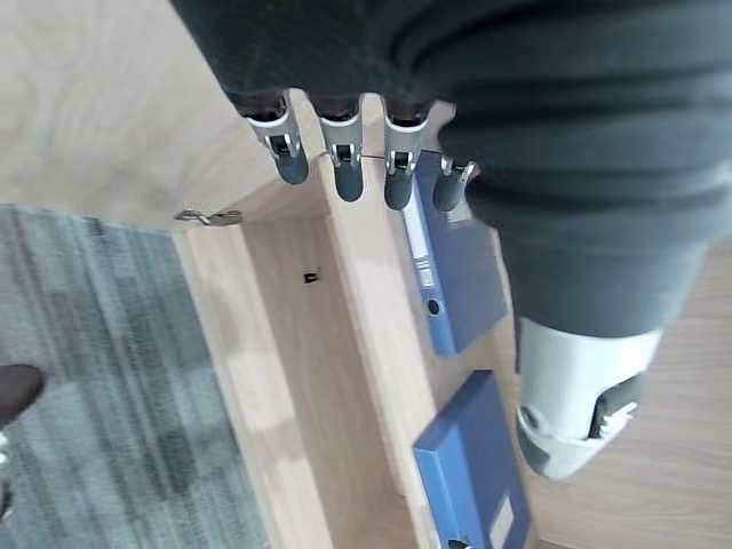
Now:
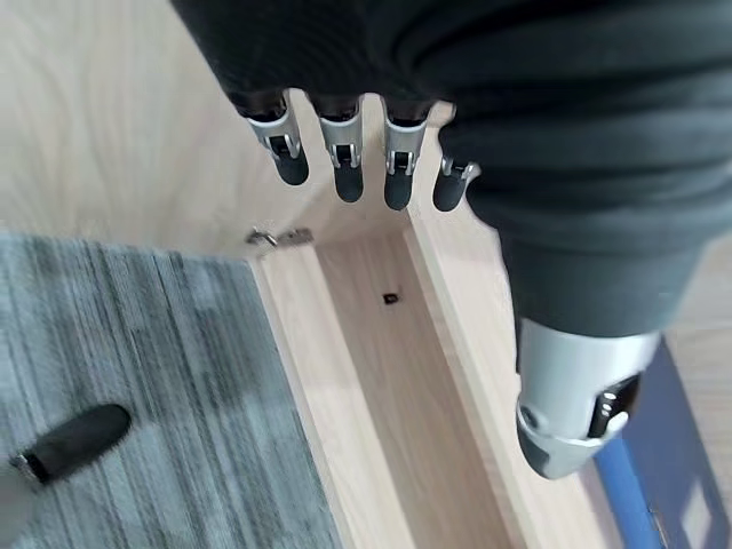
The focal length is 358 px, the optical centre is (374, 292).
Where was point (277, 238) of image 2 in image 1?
[208, 217]
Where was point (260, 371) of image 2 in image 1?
[181, 337]
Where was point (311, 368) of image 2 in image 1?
[232, 336]
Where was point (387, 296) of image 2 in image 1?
[307, 276]
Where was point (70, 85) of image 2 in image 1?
[45, 88]
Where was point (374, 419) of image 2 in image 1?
[287, 381]
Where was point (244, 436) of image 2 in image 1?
[163, 395]
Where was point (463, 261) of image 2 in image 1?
[370, 264]
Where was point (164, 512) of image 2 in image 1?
[83, 463]
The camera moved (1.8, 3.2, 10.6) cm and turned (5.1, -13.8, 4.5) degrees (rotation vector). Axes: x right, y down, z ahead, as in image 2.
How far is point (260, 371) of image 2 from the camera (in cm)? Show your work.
Same point in image 1: (181, 337)
Lens distortion: small
With the camera's turn undone = (181, 337) rotated by (-5.1, 13.8, -4.5) degrees = (284, 375)
Disparity in x = 284 - 260 = 24 px
Pixels from centre = 284 - 374 = -90 px
Depth = (focal length · move right - pixels from centre · move ahead) / disparity = (358 · 1.8 - (-90) · 10.6) / 24 = (644.4 - (-954)) / 24 = 1598.4 / 24 = 66.6 cm
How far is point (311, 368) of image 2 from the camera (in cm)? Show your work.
Same point in image 1: (232, 336)
Lens distortion: small
With the camera's turn undone = (232, 336) rotated by (-5.1, 13.8, -4.5) degrees = (328, 372)
Disparity in x = 328 - 311 = 17 px
Pixels from centre = 328 - 374 = -46 px
Depth = (focal length · move right - pixels from centre · move ahead) / disparity = (358 · 1.8 - (-46) · 10.6) / 17 = (644.4 - (-487.6)) / 17 = 1132 / 17 = 66.6 cm
